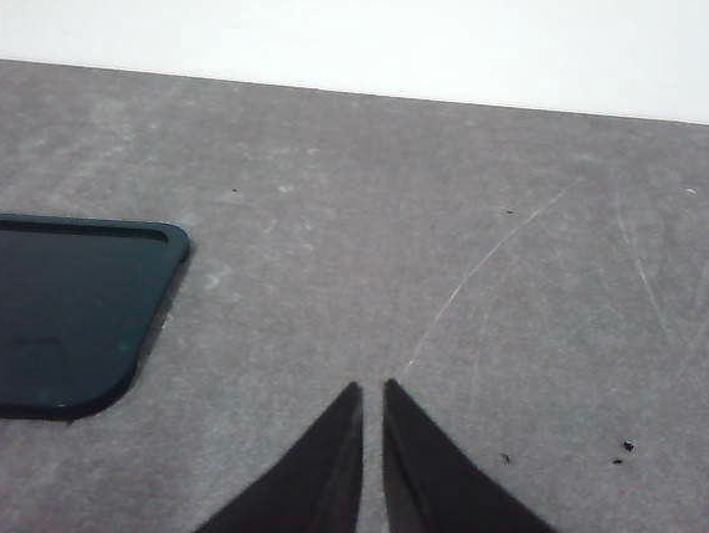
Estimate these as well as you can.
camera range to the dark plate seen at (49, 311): 0.306 m
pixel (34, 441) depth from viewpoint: 0.242 m
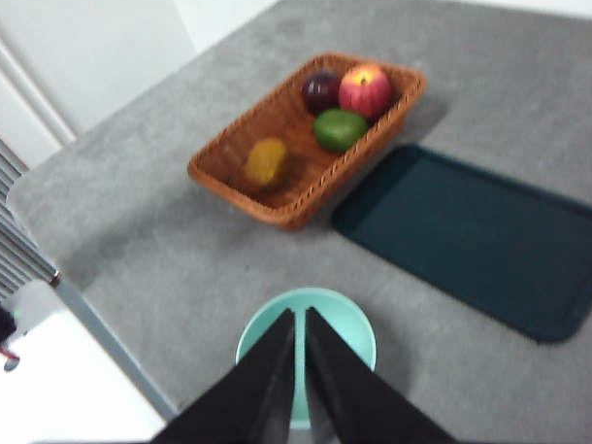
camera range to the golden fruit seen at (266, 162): 0.534 m
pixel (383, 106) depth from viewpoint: 0.557 m
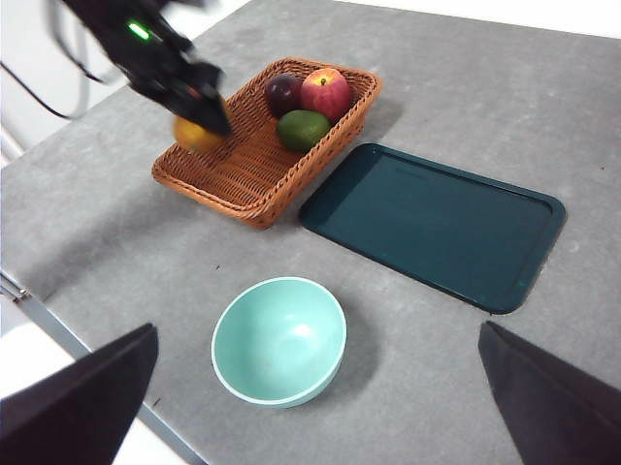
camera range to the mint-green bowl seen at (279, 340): 0.435 m
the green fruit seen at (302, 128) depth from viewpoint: 0.559 m
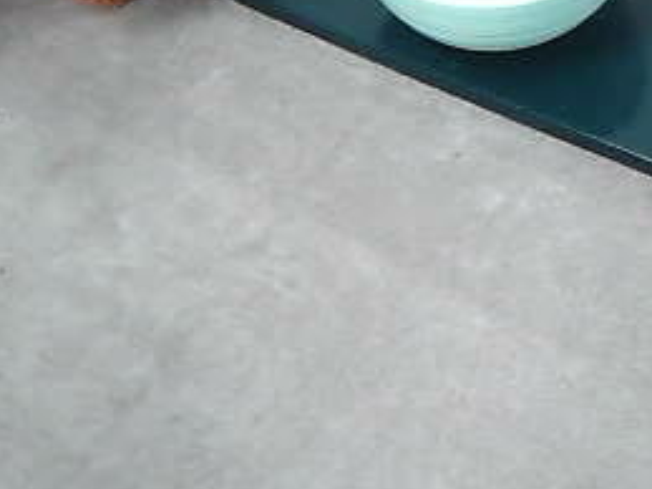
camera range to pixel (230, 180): 0.445 m
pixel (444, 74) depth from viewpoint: 0.449 m
